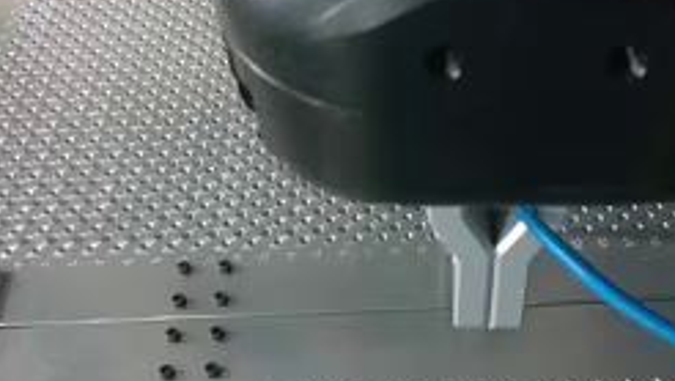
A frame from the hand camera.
Checking: how far is pixel (x=234, y=311) from my camera right now (millimeters)? Digits only. -> 602
What's the depth to pixel (x=4, y=154) (millimeters)? Digits only. -> 734
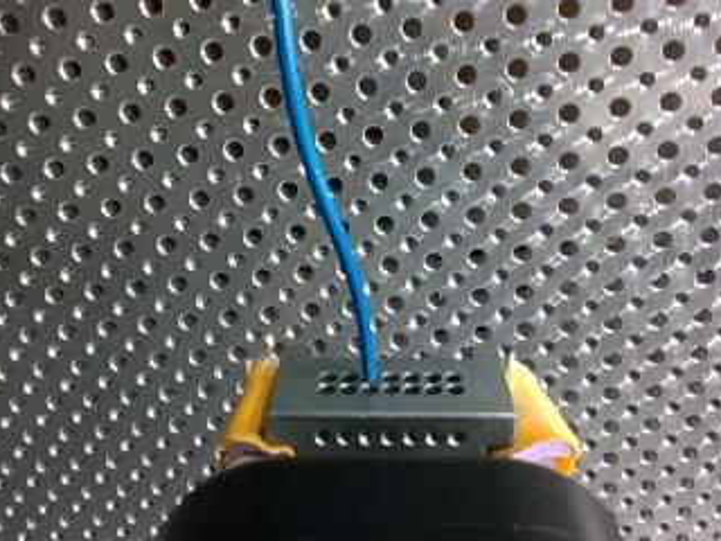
Checking: how far is pixel (x=152, y=273) from my camera right now (millimeters)? Digits only. -> 320
What's the depth to pixel (x=152, y=469) (millimeters)? Digits only. -> 368
